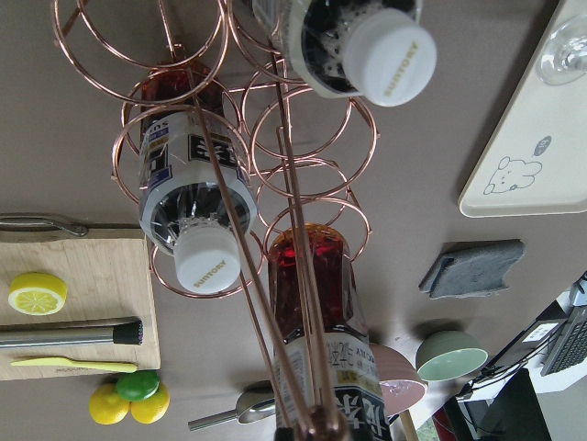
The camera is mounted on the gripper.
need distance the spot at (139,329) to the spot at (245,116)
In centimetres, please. Somewhere around 34.6 cm.
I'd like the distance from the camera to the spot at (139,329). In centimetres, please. Close to 58.2 cm.
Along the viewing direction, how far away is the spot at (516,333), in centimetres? Maybe 87.7 cm.
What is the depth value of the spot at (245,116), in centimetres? Approximately 40.0 cm.
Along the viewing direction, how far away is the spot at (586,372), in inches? Its depth is about 58.3 in.
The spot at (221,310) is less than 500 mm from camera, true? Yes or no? No.
